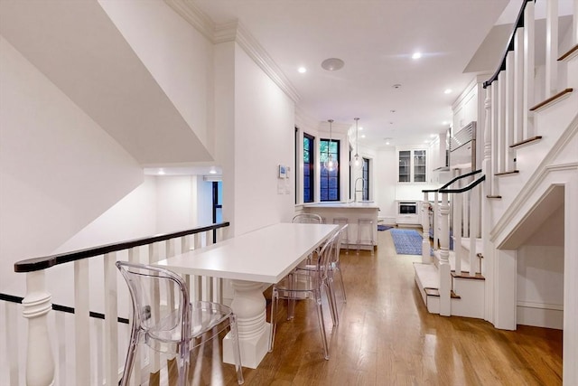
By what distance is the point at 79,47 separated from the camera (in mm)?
1806

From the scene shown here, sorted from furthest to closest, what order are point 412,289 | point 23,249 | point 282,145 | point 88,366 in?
point 282,145 > point 412,289 > point 23,249 > point 88,366

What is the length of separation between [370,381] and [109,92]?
2.86 m

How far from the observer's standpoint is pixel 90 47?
70.6 inches

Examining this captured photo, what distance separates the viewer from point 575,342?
1396 mm

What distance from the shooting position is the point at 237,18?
244cm

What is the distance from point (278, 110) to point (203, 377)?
10.2 ft

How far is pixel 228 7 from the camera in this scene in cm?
229

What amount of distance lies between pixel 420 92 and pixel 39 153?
15.9ft

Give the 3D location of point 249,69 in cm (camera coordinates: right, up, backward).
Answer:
(-43, 136, -287)

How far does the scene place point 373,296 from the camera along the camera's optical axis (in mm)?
3031

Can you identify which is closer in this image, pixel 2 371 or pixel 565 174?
pixel 565 174

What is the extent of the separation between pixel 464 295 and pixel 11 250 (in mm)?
3924

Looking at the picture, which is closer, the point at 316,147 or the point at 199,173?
the point at 199,173

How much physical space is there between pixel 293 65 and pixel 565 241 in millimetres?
3018

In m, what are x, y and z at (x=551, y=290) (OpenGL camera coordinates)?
(2.35, -0.87, -2.35)

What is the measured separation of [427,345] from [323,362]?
0.87 m

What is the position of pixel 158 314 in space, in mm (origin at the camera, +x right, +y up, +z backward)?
(-865, -802, -1737)

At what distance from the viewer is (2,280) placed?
6.73 feet

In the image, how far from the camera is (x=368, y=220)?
5195 mm

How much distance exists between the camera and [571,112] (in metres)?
1.45

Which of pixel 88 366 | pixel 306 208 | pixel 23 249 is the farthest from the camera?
pixel 306 208

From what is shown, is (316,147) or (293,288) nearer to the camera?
(293,288)
